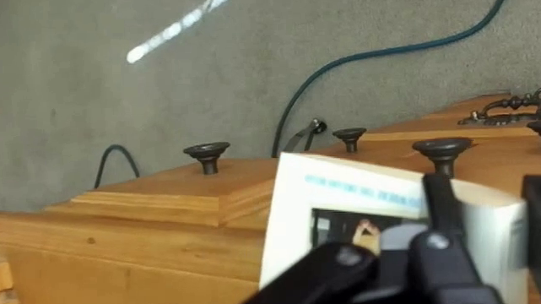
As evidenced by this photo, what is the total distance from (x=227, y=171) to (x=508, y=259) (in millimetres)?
316

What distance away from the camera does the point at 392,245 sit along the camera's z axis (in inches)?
5.50

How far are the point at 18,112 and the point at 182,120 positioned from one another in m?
0.838

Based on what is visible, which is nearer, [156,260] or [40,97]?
[156,260]

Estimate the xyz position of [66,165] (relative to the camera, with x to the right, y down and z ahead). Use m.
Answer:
(-0.609, 0.042, 2.013)

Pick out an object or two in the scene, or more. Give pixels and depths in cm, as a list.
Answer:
- white paperback book (334, 192): 18.3 cm

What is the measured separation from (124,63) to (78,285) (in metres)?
1.385

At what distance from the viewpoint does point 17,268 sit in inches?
16.19

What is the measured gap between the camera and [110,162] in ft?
6.013

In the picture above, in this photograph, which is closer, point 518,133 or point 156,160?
point 518,133

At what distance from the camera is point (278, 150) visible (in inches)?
52.86

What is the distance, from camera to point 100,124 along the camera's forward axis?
1.834 meters

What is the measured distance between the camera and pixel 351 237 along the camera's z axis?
0.179 m

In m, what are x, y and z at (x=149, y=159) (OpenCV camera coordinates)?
(-0.308, 0.019, 1.696)

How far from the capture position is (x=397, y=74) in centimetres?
108.3

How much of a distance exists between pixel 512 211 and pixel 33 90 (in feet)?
6.793

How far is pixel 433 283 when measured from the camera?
0.346 feet

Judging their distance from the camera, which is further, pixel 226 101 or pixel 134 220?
pixel 226 101
